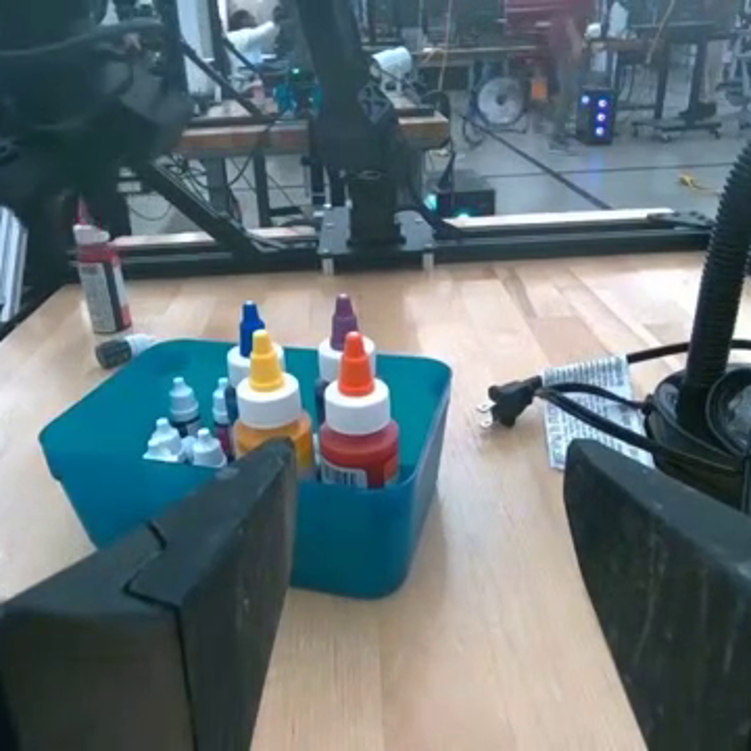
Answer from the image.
Question: Let's figure out how wide the red-capped bottle at (357, 437) is.
Options: 11.9 centimeters | 2.5 centimeters | 5.5 centimeters | 1.1 centimeters
Answer: 2.5 centimeters

Question: How far does the red-capped bottle at (357, 437) extend at its longest?
Options: 6.1 centimeters | 32.4 centimeters | 10.7 centimeters | 18.6 centimeters
Answer: 6.1 centimeters

Question: In the actual world, the red-capped bottle at (357, 437) is how far from the teal tray at (357, 524)?
Options: 0.6 centimeters | 3.7 centimeters | 1.1 centimeters | 2.0 centimeters
Answer: 3.7 centimeters

Question: How far away from the viewer does the teal tray at (357, 524) sit?
Options: 48.3 centimeters | 27.7 centimeters
Answer: 27.7 centimeters

